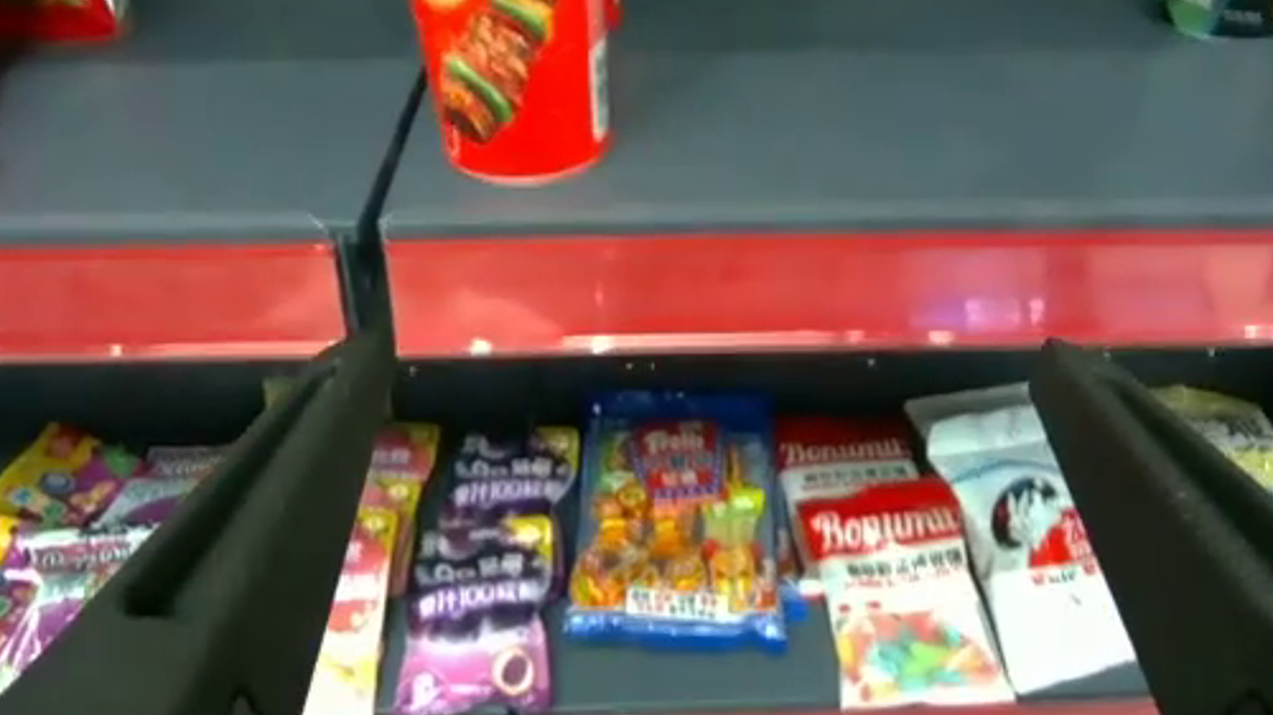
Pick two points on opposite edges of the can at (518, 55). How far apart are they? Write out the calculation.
Real span ~ 6.0 cm
Edge pixels: (426, 58), (604, 54)
Span in pixels = sqrt((604 - 426)**2 + (58 - 54)**2) = 178 px
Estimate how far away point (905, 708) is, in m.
0.590
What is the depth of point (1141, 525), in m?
0.101
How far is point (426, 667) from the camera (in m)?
0.590
